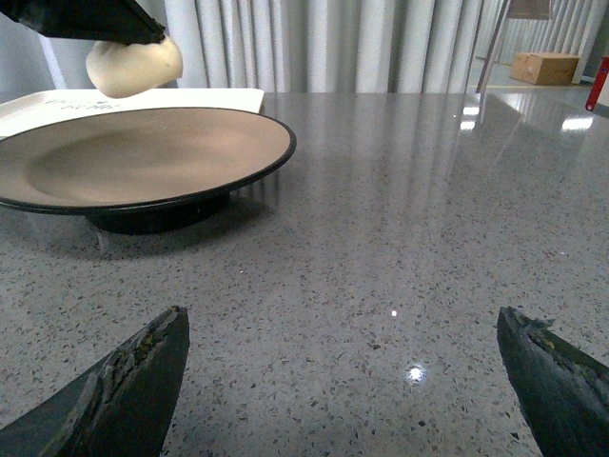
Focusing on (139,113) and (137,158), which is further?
(139,113)

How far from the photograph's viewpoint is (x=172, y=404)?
9.0 cm

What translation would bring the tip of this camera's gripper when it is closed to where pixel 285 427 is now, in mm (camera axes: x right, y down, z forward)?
(-15, 51, 43)

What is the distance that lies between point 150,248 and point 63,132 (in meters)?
0.167

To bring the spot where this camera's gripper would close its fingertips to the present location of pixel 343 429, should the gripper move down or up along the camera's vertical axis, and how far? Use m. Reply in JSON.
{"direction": "down", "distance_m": 0.052}

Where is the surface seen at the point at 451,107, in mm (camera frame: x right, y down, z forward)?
(235, -203, 605)

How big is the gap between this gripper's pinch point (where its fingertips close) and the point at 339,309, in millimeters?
101

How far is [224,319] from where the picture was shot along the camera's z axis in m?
0.192

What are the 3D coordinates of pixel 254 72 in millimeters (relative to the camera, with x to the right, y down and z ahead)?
(-92, -292, 687)

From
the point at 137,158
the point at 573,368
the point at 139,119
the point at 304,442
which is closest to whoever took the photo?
the point at 573,368

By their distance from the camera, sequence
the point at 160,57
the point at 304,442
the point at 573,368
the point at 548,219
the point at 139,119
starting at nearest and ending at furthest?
the point at 573,368
the point at 304,442
the point at 160,57
the point at 548,219
the point at 139,119

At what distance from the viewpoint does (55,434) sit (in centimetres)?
5.8

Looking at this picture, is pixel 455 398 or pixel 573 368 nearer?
pixel 573 368

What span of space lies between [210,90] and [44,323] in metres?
0.561

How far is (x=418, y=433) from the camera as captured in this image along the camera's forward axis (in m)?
0.141

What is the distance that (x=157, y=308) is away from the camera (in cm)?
19.8

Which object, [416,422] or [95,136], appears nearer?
[416,422]

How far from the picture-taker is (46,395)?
0.503 ft

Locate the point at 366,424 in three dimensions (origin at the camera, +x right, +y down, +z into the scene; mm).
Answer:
(24, 73, 144)

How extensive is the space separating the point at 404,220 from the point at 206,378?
0.184 m

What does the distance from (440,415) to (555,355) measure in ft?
0.271

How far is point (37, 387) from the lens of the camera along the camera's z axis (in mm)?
156

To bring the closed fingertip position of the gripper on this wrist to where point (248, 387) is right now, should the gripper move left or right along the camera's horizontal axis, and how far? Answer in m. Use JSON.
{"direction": "left", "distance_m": 0.031}

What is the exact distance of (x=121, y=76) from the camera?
0.257 m

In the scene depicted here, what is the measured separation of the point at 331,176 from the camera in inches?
14.05

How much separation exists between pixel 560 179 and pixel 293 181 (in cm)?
25.3

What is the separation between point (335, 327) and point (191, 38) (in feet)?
2.074
